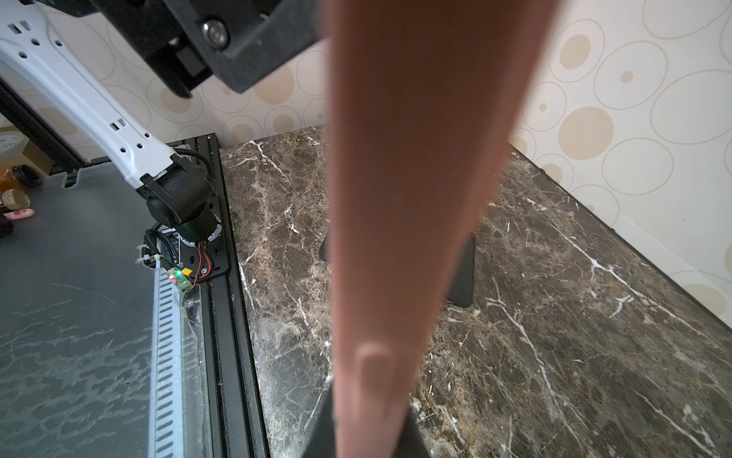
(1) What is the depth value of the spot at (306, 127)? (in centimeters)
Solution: It's 76.4 cm away.
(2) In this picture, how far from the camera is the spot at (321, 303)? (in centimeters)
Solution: Maybe 41.9 cm.
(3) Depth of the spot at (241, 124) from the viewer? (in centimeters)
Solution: The spot at (241, 124) sits about 68.6 cm away.
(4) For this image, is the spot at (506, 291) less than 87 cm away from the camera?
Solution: yes
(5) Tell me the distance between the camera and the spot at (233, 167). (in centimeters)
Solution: 60.1 cm.
